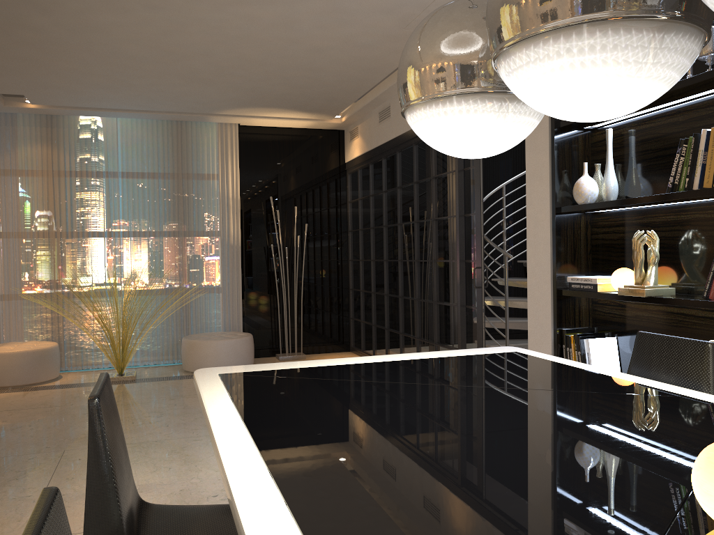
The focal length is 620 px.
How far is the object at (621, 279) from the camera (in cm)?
311.7
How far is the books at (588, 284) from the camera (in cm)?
332.5
